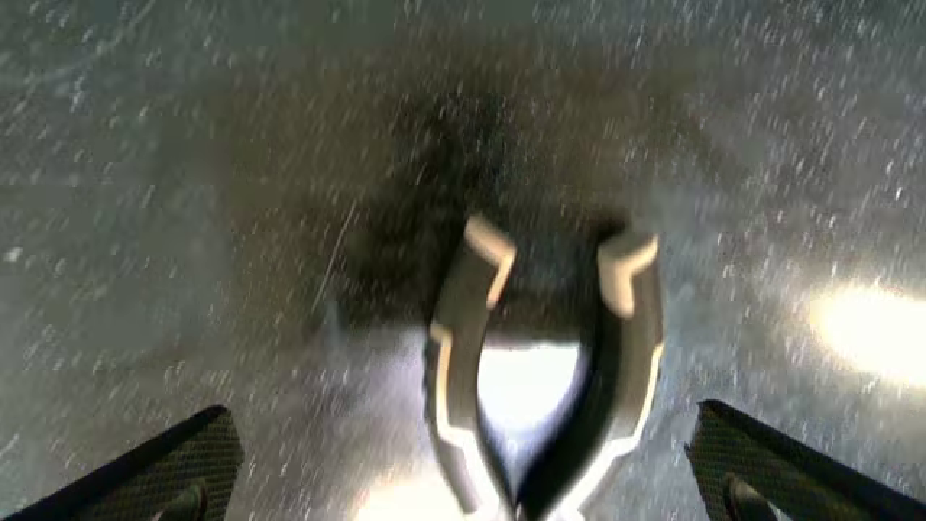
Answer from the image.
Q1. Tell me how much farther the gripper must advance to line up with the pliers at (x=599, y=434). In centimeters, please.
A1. Around 1.7 centimeters

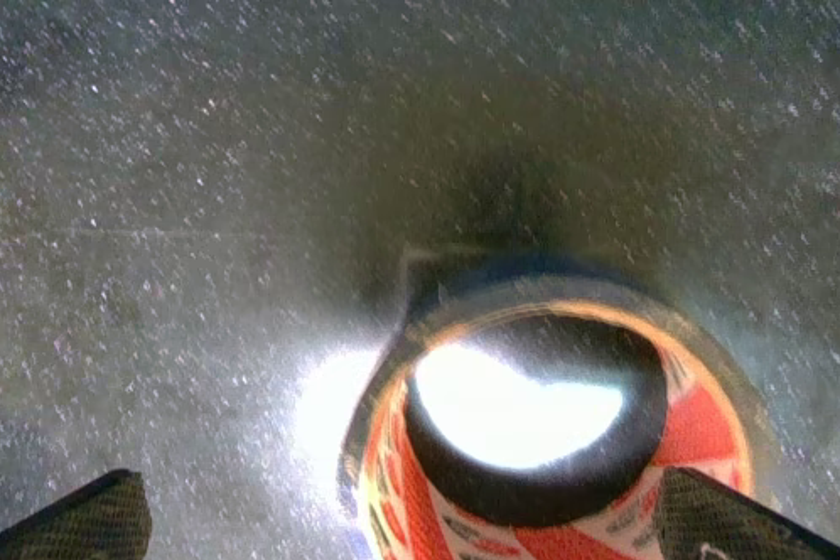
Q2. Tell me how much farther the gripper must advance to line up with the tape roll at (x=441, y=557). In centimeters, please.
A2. Around 2.6 centimeters

